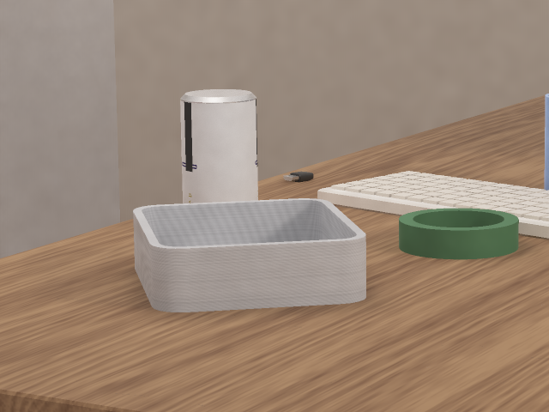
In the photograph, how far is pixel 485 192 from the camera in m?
1.726

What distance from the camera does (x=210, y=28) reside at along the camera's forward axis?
518.7 cm

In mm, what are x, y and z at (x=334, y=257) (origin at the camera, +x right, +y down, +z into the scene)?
(43, 37, 1368)

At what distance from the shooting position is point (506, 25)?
543.1cm

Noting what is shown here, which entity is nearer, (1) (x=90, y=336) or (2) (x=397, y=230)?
(1) (x=90, y=336)

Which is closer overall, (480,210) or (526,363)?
(526,363)

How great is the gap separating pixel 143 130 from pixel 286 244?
12.622 feet

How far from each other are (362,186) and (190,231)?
0.289 metres

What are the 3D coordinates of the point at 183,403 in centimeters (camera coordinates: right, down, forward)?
(-5.5, 11.9, 112.8)

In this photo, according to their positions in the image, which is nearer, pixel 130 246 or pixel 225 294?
pixel 225 294

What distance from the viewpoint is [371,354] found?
1.233 metres

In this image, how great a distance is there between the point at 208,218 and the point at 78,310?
19.2cm

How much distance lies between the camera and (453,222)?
1.605 metres

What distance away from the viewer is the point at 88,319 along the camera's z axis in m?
1.340

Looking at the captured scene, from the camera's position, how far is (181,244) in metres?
1.525

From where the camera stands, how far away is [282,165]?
5.313m

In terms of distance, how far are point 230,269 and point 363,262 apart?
0.100 m

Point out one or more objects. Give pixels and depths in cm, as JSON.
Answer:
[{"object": "plug", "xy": [299, 177], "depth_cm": 189.5}, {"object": "tray", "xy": [248, 263], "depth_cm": 135.8}]
